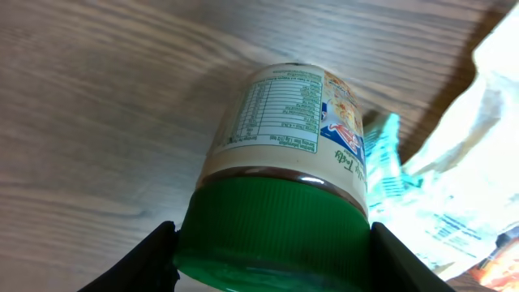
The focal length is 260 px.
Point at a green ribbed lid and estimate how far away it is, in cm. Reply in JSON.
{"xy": [274, 235], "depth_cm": 7.1}
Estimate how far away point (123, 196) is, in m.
0.229
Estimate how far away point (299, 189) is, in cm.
7.9
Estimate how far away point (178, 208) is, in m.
0.236
